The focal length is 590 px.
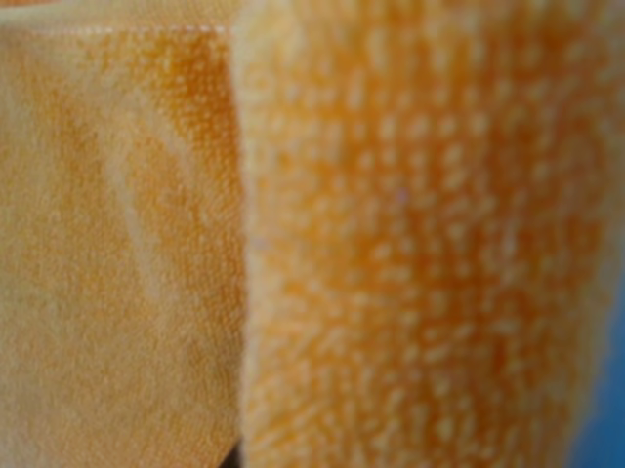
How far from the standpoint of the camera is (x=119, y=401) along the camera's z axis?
0.102 metres

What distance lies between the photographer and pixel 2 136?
13.7 centimetres

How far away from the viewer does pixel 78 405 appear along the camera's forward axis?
0.143m

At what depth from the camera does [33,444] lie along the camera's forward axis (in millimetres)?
150
